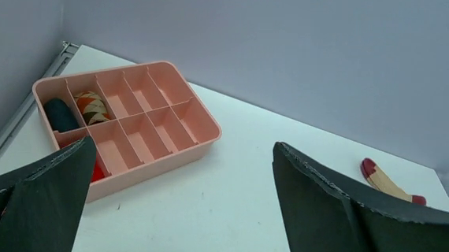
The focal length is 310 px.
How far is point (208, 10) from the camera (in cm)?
67.0
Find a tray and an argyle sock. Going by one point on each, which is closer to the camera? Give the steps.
Tray: at (208, 130), depth ~ 64.9 cm
Argyle sock: at (92, 107), depth ~ 58.2 cm
Comparison: 58.2 < 64.9
Closer to the camera: argyle sock
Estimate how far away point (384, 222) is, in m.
0.062
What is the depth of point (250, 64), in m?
0.753
